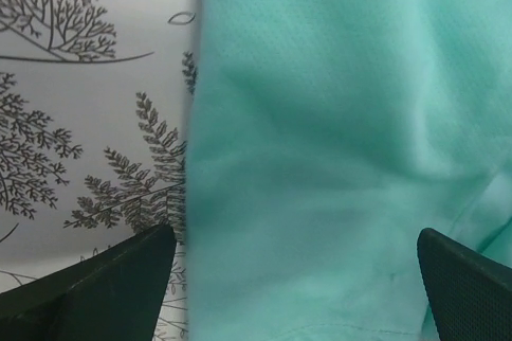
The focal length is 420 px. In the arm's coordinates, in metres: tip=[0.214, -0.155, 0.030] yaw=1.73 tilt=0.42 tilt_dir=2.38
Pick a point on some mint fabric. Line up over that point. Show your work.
Mint fabric: at (402, 81)
Spot straight below the gripper: (282, 216)
Error right in the picture ≈ 0.039 m
Error up in the picture ≈ 0.050 m
Picture right, in the arm's axes = (cos(yaw), sin(yaw)) = (cos(1.73), sin(1.73)) = (-0.159, 0.987)
Picture up, in the arm's axes = (-sin(yaw), cos(yaw)) = (-0.987, -0.159)
Move = error right × picture right + error up × picture up = 0.039 × (-0.159, 0.987) + 0.050 × (-0.987, -0.159) = (-0.056, 0.031) m
Goal = tip + move = (0.214, -0.155) + (-0.056, 0.031) = (0.158, -0.124) m
Distance to move = √((-0.056)² + 0.031²) = 0.064 m
Lined up before the move (within 0.02 m)? 0.064 ≥ 0.02, so no
